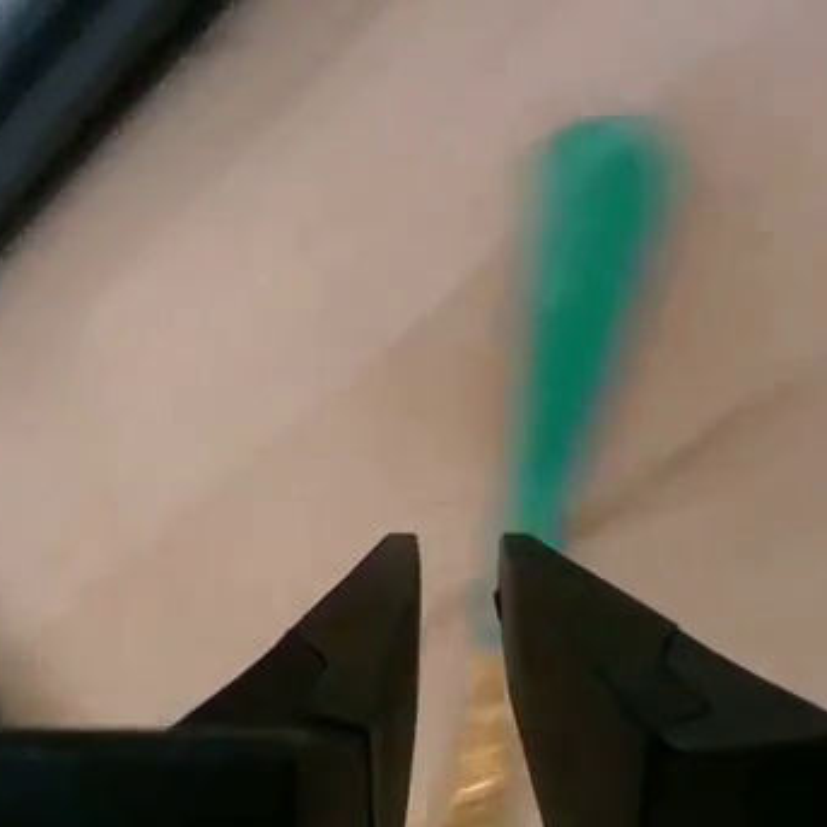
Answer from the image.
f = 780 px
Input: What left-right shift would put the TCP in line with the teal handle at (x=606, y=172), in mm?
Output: Something like 24 millimetres to the right.
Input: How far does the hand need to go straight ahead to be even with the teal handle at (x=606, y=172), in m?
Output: Estimated 0.037 metres.
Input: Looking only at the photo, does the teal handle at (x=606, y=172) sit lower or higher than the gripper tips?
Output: In the photo, the teal handle at (x=606, y=172) appears higher than the gripper tips.
